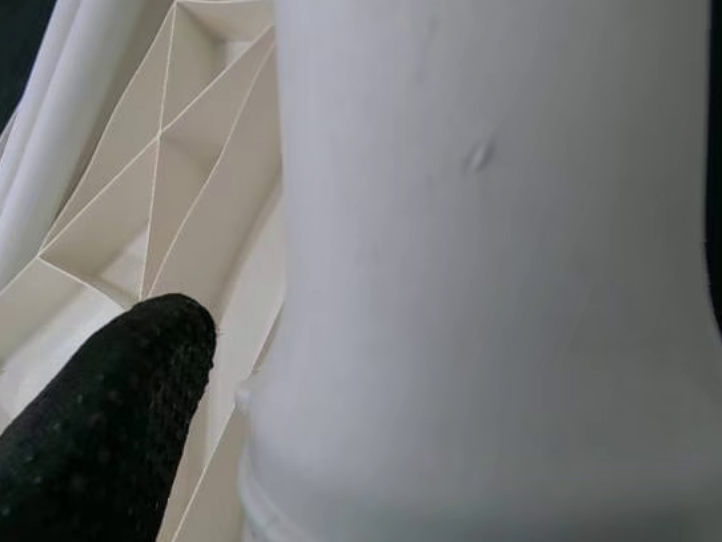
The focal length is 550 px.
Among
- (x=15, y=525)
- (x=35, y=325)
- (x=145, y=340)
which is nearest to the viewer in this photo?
(x=15, y=525)

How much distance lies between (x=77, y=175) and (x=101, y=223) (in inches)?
2.53

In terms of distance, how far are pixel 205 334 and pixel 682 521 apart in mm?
74

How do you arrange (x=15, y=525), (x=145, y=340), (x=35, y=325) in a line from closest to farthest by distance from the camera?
(x=15, y=525) → (x=145, y=340) → (x=35, y=325)

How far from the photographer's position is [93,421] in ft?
0.205

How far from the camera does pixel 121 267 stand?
0.284m

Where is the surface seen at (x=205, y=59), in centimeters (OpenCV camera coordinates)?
(-8.8, -12.0, 30.1)

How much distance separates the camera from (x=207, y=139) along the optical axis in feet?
0.893

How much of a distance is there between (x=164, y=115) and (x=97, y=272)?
9.3 centimetres

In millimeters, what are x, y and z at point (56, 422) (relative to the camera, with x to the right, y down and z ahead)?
(-35, 18, 61)

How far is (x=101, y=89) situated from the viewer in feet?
1.075

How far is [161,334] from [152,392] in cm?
1.1

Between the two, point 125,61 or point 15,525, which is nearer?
point 15,525

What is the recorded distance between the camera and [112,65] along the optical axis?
329 millimetres

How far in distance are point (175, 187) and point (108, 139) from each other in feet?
0.275

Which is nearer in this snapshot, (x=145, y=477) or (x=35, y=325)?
(x=145, y=477)

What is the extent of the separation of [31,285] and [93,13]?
0.167 m

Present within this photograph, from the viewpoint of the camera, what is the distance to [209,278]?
0.790ft

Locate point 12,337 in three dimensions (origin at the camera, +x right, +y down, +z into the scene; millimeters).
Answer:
(-207, 40, 312)

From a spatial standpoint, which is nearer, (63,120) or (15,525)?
(15,525)

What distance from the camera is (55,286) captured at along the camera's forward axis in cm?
29.8

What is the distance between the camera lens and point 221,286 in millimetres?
240

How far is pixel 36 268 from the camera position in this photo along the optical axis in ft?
0.963
